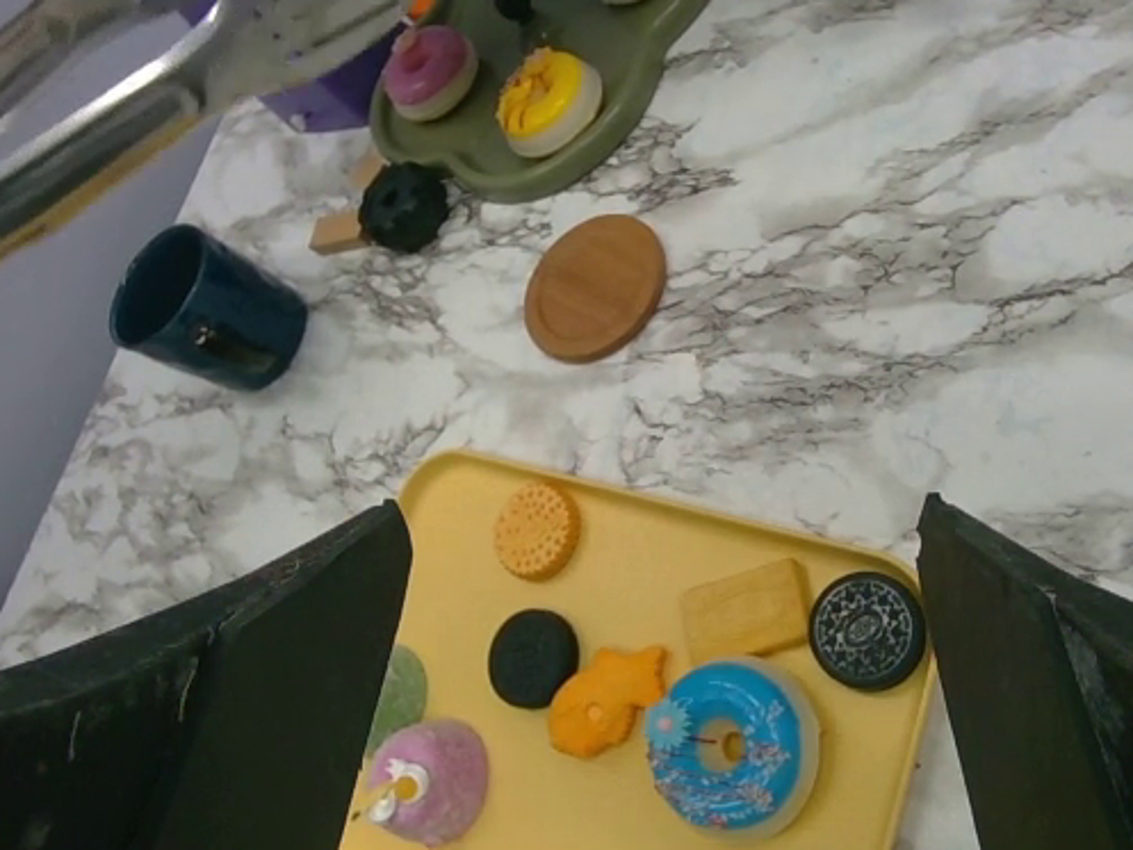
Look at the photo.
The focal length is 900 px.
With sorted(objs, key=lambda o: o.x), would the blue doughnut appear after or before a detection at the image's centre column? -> after
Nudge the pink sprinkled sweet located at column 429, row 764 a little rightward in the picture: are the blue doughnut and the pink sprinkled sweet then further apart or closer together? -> closer together
